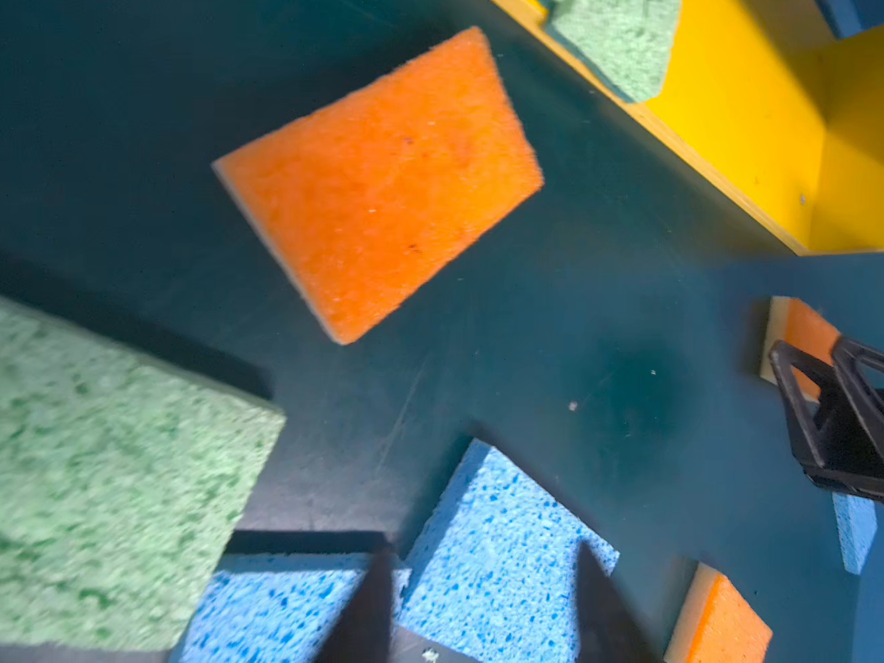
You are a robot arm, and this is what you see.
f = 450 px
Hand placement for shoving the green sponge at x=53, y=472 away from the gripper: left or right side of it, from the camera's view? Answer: Right
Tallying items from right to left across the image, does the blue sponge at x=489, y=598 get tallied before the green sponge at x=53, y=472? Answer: Yes
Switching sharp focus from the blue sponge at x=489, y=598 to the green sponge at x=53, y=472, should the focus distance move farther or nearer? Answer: Nearer
